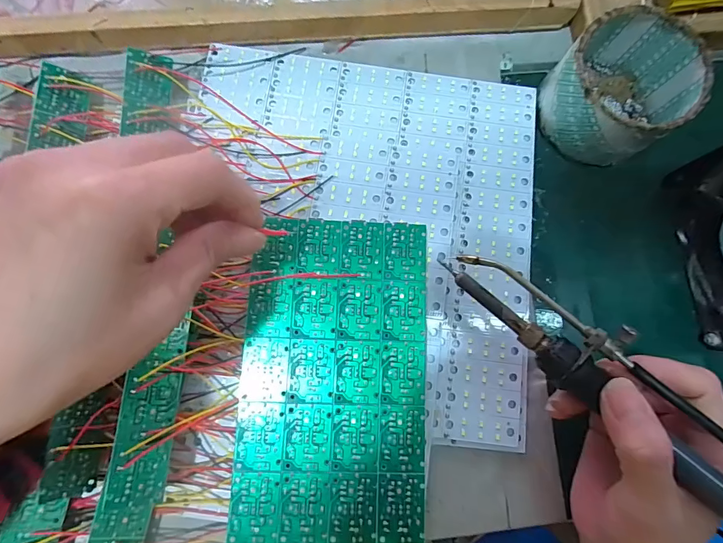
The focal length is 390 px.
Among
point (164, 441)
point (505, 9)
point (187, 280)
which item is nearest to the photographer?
point (187, 280)

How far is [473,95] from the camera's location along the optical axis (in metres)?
0.27

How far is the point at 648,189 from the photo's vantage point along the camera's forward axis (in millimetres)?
261

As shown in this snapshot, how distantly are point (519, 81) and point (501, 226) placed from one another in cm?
10.9

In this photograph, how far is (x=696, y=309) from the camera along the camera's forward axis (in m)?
0.25

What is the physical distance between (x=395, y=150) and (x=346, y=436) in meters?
0.18

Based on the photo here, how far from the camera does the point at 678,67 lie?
9.37 inches

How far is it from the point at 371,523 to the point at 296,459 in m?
0.05

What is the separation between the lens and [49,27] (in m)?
0.25

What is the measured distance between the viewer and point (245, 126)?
0.26 m

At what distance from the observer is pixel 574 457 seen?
22.9 cm

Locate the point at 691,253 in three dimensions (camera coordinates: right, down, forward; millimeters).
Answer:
(217, -12, 253)

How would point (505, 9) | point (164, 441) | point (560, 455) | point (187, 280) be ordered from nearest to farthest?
point (187, 280) → point (164, 441) → point (560, 455) → point (505, 9)

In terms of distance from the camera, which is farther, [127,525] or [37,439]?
[127,525]

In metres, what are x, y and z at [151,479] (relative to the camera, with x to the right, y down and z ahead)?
(-0.105, 0.104, 0.197)

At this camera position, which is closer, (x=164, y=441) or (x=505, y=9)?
(x=164, y=441)

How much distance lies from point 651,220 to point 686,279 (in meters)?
0.04

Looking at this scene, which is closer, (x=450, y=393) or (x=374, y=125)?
(x=450, y=393)

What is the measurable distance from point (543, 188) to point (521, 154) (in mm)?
28

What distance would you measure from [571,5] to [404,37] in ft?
0.37

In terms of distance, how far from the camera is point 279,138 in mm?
256

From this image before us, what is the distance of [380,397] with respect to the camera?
0.22 m

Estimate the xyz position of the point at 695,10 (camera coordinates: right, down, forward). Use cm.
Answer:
(24.0, -18.7, 27.3)
